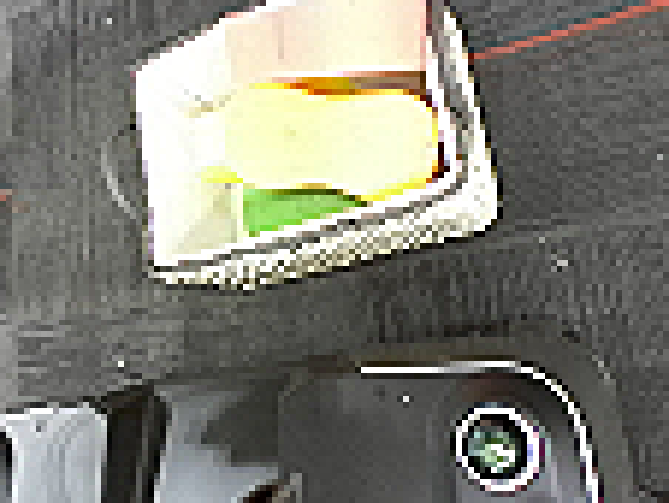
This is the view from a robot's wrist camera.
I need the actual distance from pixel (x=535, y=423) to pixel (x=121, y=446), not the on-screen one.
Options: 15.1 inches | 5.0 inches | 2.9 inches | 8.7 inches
15.1 inches
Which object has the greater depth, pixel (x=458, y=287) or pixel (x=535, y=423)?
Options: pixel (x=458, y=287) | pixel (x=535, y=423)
pixel (x=458, y=287)
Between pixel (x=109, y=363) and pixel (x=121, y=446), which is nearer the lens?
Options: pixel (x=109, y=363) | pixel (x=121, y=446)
pixel (x=121, y=446)
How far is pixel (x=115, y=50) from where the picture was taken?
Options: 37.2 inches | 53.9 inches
37.2 inches
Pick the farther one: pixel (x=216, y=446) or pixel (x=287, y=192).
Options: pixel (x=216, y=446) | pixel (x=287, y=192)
pixel (x=287, y=192)
